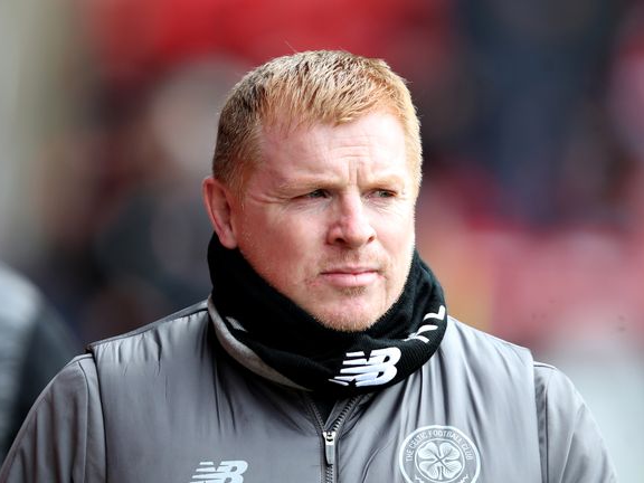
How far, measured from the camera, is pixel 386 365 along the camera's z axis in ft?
19.3

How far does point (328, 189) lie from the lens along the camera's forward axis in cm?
589

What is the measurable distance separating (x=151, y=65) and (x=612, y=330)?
284 centimetres

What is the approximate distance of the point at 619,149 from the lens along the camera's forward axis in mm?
15800

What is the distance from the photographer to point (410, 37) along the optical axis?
15.8m

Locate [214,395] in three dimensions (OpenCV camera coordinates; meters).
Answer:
(-0.21, 0.30, 6.02)

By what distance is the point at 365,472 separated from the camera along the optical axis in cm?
581

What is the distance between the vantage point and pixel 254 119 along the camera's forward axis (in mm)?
6070

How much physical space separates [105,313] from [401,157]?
8751mm

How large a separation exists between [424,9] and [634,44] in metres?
1.15

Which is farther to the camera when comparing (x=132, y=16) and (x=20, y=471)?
(x=132, y=16)

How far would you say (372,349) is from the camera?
5879 mm

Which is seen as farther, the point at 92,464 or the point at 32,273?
the point at 32,273

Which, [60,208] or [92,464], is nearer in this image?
[92,464]

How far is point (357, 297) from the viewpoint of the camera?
5891 mm

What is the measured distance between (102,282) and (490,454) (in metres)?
8.98

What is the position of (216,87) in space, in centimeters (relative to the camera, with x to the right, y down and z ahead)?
(-53, -77, 1531)

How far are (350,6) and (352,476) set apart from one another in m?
10.3

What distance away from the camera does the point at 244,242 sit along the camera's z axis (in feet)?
20.4

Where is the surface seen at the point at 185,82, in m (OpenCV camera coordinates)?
(-0.69, -0.80, 15.38)

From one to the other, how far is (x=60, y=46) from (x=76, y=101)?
0.35 m
